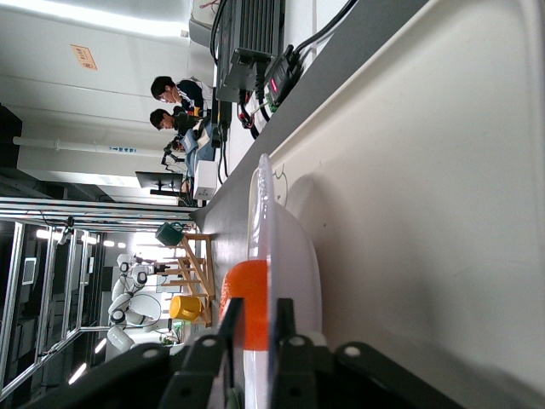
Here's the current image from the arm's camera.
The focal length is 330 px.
Prompt: Seen from the camera, which is farther off, pixel (498,97) or pixel (381,161)?
Response: pixel (381,161)

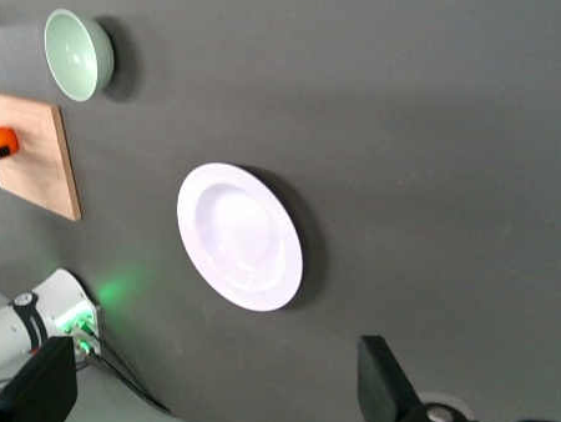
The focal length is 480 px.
Prompt: Seen from the camera, which is farther off, pixel (288,224) or pixel (251,252)?
Response: pixel (251,252)

